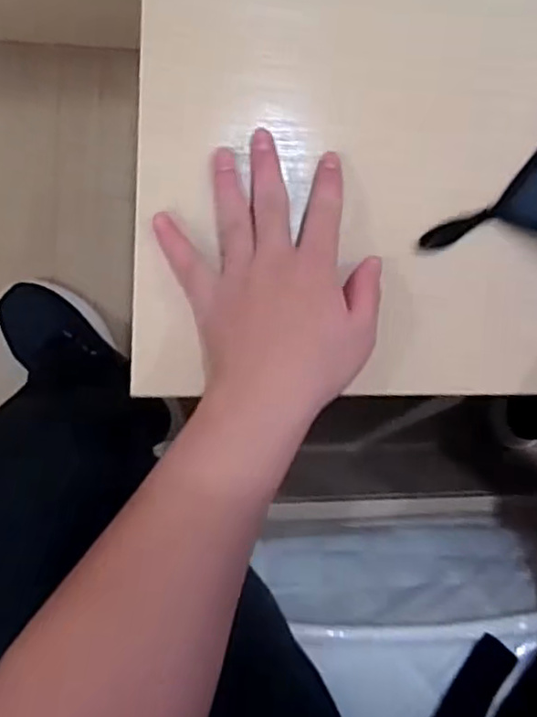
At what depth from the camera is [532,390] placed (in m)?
0.479

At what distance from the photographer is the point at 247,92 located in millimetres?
495

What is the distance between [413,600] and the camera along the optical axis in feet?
1.790

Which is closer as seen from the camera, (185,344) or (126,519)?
(126,519)

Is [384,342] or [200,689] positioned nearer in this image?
[200,689]

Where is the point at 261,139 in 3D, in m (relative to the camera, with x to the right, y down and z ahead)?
(-0.005, -0.144, 0.429)

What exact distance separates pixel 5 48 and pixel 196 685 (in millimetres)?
838

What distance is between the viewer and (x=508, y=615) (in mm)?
514

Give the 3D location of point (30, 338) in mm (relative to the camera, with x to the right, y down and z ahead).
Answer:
(-300, -28, 880)

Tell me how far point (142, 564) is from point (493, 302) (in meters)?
0.285

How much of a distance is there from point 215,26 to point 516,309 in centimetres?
30.1

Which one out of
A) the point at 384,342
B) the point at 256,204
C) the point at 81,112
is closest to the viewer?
the point at 256,204

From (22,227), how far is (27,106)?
0.165 meters

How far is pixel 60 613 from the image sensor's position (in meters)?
0.347

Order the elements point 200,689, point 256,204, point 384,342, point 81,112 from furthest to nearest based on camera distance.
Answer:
point 81,112 > point 384,342 > point 256,204 > point 200,689

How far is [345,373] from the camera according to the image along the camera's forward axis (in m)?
0.396

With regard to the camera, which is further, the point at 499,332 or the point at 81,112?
the point at 81,112

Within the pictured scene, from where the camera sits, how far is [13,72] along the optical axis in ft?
2.922

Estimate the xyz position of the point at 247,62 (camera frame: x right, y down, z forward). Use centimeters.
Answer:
(-1.6, -22.4, 48.9)

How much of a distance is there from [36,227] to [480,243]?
27.21 inches

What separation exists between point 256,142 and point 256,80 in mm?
95

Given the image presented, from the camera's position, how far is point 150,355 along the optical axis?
44.8cm

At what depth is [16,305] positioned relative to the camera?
34.68 inches
